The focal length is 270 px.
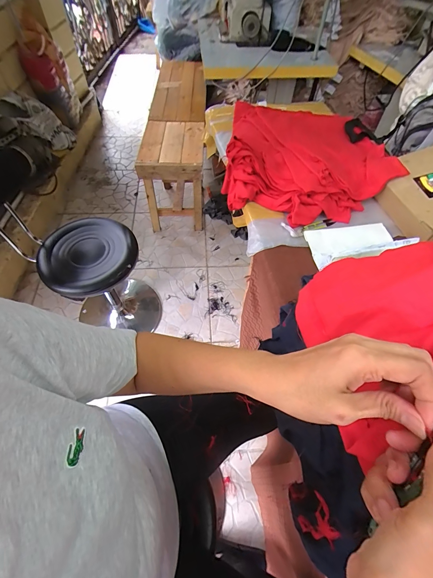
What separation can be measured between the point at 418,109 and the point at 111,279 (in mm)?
1052

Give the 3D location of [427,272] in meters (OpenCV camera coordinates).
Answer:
(0.219, -0.017, 0.279)

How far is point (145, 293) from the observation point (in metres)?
1.418

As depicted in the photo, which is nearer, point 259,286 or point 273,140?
point 259,286

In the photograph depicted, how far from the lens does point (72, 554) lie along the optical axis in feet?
0.707

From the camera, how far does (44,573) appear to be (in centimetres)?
18.3

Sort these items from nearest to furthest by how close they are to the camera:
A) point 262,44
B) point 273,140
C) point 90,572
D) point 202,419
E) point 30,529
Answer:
point 30,529 < point 90,572 < point 202,419 < point 273,140 < point 262,44

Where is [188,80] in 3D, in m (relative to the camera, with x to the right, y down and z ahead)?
(-0.169, -1.241, 1.601)

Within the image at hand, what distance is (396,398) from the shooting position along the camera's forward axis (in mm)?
204

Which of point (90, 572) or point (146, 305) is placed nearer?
point (90, 572)

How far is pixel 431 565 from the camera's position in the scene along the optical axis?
0.454ft

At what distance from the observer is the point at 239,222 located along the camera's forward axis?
0.749 metres

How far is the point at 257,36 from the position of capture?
118.1 cm

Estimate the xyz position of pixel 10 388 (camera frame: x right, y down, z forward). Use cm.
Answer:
(-15.4, 7.5, 20.1)

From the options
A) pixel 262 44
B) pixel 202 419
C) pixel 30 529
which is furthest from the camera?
pixel 262 44

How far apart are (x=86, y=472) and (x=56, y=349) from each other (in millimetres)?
117

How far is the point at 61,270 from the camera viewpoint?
0.871 m

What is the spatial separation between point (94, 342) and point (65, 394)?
6.3 cm

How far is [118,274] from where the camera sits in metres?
0.844

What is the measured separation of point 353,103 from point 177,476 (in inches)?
76.87

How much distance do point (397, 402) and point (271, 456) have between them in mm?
741

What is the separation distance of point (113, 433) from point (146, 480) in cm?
13.8

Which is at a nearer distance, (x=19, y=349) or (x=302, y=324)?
(x=19, y=349)
